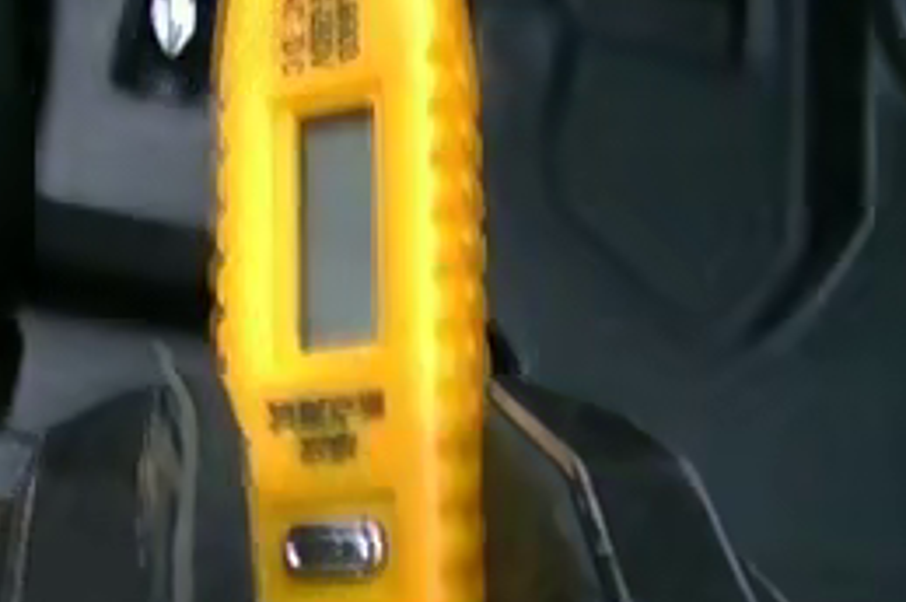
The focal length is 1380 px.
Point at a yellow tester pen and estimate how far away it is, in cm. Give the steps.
Position in the image: (348, 64)
Edges: (217, 285), (480, 281)
Apparent size = √((480 − 217)² + (285 − 281)²) = 263 px
True size ≈ 1.8 cm
Depth = focal length × true size / apparent size = 1380 × 1.8 / 263 = 9.4 cm
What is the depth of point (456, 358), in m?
0.088
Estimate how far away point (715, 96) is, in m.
0.181
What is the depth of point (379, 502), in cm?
8.6
